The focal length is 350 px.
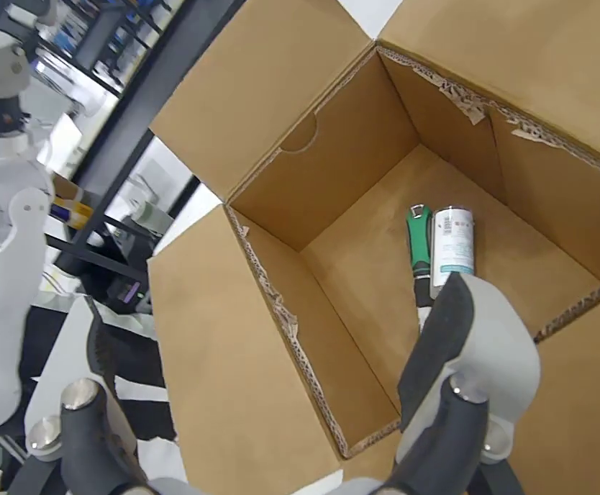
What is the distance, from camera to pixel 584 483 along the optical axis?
0.161 metres

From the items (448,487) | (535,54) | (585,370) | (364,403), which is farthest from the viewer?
(364,403)

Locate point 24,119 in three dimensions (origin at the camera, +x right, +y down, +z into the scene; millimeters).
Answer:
(-324, -149, 393)

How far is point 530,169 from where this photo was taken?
0.275 meters

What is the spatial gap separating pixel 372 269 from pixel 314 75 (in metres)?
0.234

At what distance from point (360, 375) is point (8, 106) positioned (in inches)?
18.82

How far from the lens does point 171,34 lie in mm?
965

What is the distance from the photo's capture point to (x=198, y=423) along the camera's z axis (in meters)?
0.279

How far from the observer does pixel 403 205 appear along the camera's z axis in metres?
0.450

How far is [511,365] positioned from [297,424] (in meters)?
0.199

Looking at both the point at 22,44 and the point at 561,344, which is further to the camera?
the point at 22,44

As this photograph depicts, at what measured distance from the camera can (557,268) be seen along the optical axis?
1.077ft

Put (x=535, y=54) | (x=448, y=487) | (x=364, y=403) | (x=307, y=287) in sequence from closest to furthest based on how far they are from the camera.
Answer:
(x=448, y=487) → (x=535, y=54) → (x=364, y=403) → (x=307, y=287)

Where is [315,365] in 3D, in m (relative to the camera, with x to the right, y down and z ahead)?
(0.013, 0.102, 0.289)

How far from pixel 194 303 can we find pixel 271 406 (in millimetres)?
137

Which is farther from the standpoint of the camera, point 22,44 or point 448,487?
point 22,44

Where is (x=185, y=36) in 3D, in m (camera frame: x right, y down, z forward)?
(-0.290, -0.532, 0.884)

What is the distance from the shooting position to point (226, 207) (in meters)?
0.410

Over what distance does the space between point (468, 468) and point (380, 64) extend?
0.387 m

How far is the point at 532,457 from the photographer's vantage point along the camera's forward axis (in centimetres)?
17.7

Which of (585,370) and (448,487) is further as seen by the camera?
(585,370)

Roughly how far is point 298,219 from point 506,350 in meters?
0.400

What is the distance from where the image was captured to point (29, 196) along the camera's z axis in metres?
0.406
